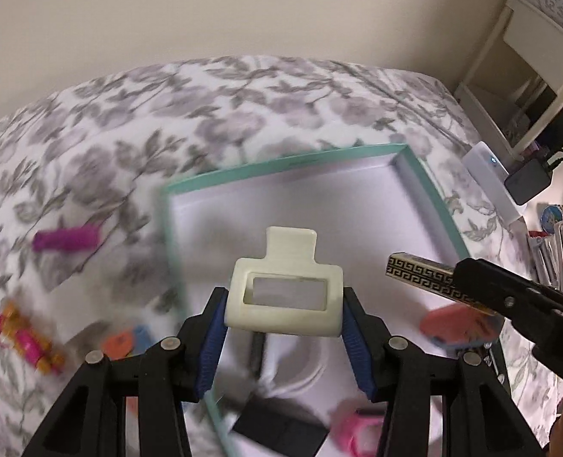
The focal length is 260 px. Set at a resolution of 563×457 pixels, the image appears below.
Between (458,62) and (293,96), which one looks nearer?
(293,96)

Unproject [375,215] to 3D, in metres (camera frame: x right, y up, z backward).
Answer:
(0.085, 0.012, -0.225)

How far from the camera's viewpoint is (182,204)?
201mm

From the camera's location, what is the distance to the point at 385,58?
365mm

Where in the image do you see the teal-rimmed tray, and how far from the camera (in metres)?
(432, 190), 0.219 metres

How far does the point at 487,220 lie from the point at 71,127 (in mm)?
532

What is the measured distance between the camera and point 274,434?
4.38 inches

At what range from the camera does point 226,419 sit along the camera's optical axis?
12.8 centimetres

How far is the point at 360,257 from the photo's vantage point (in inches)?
8.11

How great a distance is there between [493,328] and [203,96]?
348 mm

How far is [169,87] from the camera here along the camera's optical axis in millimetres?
272

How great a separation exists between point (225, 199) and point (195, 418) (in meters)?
0.172

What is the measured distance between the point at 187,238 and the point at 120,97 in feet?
0.752

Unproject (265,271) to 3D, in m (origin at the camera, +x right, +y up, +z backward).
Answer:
(-0.007, -0.019, -0.118)

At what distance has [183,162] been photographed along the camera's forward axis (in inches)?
8.91

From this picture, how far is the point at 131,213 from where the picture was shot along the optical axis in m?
0.199

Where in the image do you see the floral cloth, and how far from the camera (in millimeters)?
(240, 104), 268 millimeters

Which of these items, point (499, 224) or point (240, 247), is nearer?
point (240, 247)

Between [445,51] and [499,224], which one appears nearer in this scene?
[499,224]
